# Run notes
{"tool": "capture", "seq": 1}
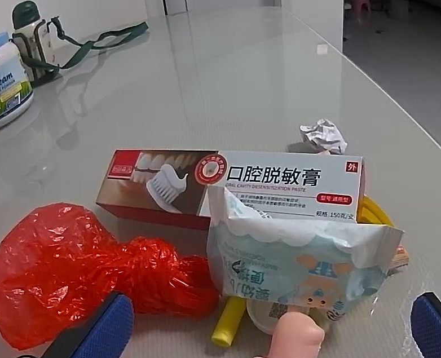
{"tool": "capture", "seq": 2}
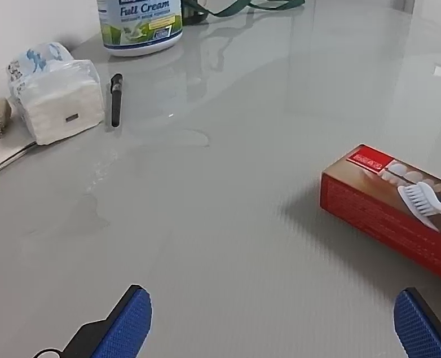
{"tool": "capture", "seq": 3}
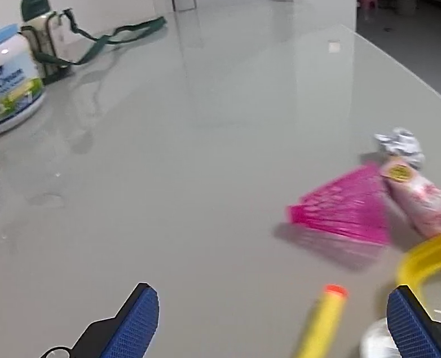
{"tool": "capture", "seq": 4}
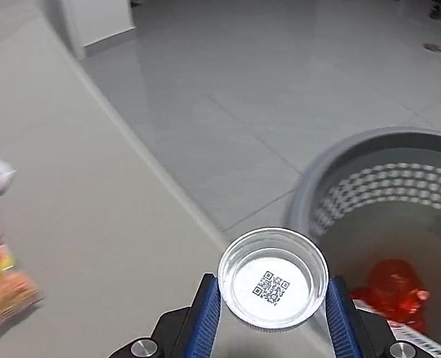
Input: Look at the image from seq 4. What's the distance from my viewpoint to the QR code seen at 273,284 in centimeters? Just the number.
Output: 12.2
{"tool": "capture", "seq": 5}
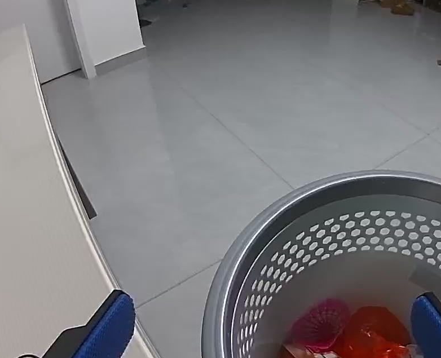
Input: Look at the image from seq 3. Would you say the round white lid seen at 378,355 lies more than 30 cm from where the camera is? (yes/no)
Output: no
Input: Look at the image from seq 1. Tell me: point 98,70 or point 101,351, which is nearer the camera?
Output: point 101,351
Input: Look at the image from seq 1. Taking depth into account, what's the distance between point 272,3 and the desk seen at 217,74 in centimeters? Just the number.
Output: 205.7
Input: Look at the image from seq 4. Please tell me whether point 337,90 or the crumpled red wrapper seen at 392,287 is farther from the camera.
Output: point 337,90
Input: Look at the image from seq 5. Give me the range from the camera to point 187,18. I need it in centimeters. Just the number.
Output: 282.0
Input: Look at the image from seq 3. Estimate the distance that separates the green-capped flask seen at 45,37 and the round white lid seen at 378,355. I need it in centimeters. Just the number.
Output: 74.0
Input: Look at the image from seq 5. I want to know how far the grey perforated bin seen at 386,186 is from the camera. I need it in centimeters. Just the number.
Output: 26.0
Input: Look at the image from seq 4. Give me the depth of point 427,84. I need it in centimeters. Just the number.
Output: 164.5
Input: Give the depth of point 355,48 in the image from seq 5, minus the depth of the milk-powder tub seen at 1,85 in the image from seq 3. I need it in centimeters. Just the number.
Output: 165.1
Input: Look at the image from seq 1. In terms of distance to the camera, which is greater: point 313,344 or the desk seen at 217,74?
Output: desk seen at 217,74
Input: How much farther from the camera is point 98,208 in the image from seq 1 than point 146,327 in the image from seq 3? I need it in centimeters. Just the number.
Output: 22.5
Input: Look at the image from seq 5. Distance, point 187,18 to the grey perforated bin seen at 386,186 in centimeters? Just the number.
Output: 296.2
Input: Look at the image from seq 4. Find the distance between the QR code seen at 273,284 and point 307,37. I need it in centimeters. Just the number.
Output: 223.2
